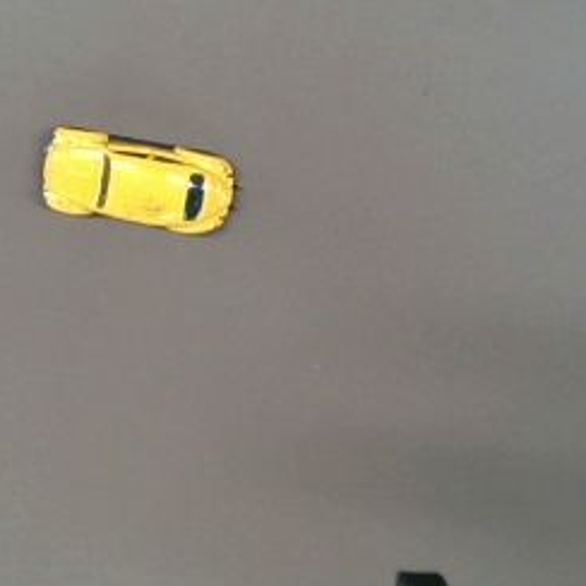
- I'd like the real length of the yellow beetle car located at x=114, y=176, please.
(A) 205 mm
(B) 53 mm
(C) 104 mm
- C
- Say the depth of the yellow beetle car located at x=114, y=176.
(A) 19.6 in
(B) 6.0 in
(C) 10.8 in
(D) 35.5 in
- A
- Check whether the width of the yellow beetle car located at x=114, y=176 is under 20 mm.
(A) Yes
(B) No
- B
